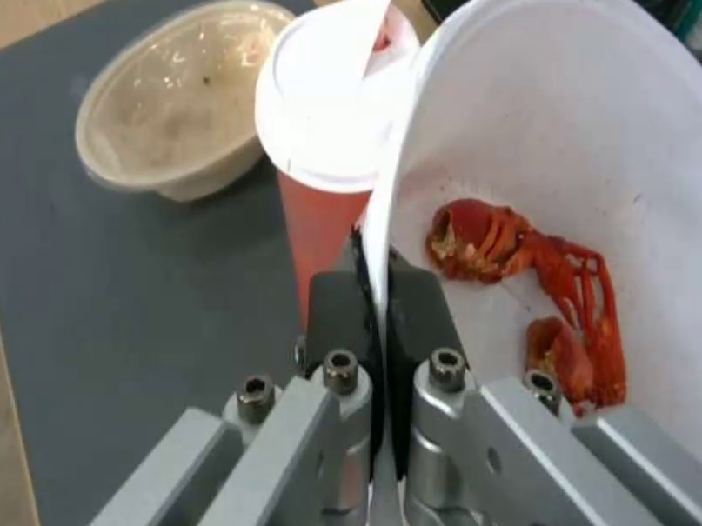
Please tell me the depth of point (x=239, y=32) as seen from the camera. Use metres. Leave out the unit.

0.409

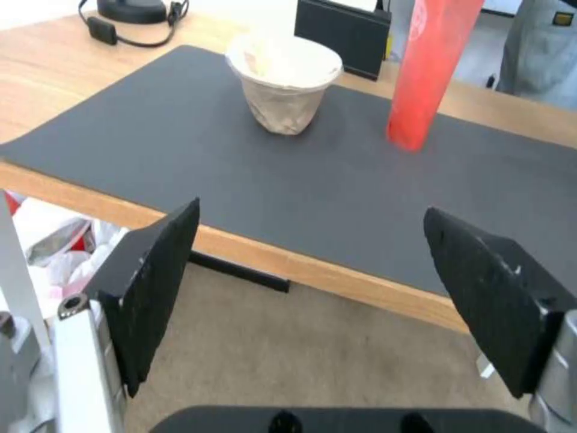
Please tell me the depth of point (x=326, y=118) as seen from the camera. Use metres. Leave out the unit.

0.450

